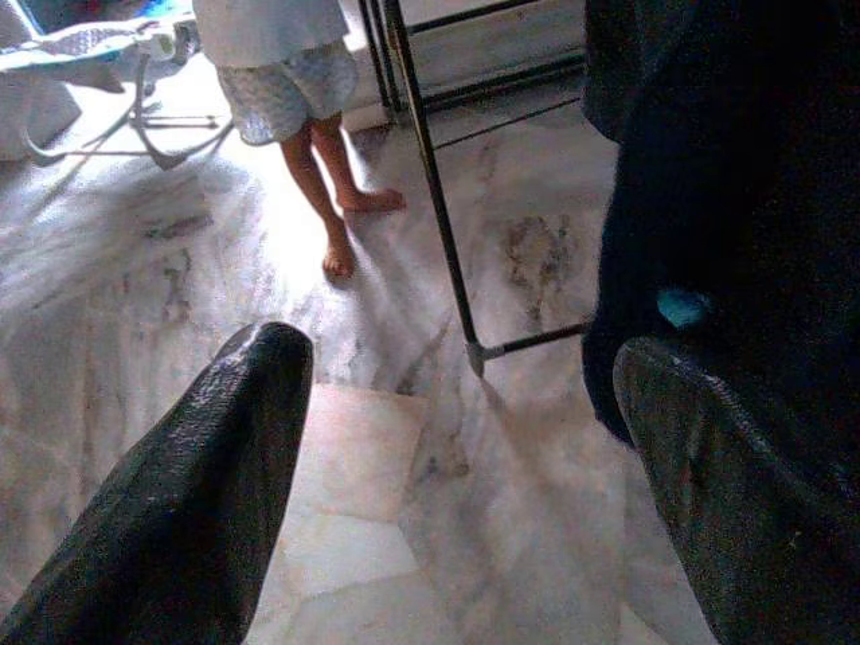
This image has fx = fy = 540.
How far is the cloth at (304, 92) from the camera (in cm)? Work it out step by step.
Physical size ~ 22.4 cm
Edges: (231, 108), (356, 81)
Size in the image = sqrt((356 - 231)**2 + (108 - 81)**2) = 128 px
Distance = focal length * physical size / size in the image = 540 * 22.4 / 128 = 94.5 cm
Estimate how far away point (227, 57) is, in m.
0.851
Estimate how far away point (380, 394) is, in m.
0.908
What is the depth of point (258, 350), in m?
0.080
